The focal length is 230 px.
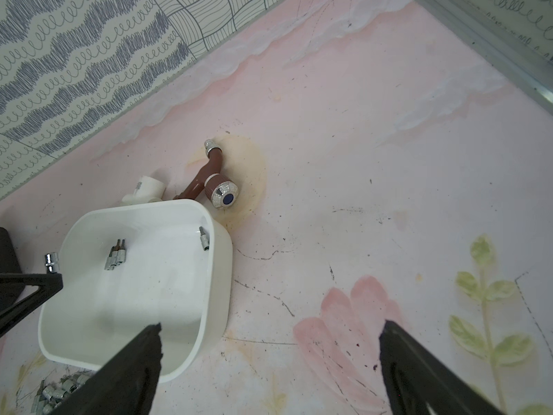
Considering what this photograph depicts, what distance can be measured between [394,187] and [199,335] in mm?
237

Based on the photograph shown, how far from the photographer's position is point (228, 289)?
265 mm

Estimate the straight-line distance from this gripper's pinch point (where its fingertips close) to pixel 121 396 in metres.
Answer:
0.052

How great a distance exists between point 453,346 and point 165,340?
0.298 m

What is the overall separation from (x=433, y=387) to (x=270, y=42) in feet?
1.473

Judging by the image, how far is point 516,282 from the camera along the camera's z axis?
201mm

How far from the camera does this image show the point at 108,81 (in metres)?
0.445

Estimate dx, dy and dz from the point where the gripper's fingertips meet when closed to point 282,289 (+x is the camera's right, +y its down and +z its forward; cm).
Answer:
(0.9, 3.6, 16.4)

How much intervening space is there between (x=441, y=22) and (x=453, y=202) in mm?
224

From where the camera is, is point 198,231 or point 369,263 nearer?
point 369,263

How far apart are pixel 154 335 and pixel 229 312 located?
0.634 ft

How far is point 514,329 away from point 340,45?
35.4cm

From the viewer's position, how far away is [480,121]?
0.809 feet

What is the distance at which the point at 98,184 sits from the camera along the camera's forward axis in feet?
1.402

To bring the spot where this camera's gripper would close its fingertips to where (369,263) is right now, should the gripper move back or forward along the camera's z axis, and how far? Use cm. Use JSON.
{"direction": "forward", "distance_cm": 14.4}

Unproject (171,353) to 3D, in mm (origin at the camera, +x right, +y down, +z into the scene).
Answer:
(-118, 153, 261)

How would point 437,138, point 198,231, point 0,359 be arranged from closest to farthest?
1. point 437,138
2. point 198,231
3. point 0,359

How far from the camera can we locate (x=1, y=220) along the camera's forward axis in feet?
1.653

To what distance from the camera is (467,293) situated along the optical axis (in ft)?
0.685

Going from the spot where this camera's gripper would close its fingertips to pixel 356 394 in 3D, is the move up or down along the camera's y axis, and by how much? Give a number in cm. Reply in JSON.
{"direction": "down", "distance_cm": 10.6}

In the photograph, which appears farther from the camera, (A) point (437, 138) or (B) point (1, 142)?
(B) point (1, 142)

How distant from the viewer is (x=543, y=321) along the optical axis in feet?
0.620

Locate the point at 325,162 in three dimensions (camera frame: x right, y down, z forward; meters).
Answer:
(0.060, -0.052, 0.290)

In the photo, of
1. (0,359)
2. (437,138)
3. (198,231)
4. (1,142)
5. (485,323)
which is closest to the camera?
(485,323)

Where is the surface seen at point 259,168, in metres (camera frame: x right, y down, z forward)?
(-0.024, -0.051, 0.319)

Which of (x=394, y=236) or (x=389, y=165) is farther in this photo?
(x=389, y=165)

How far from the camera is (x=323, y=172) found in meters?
0.286
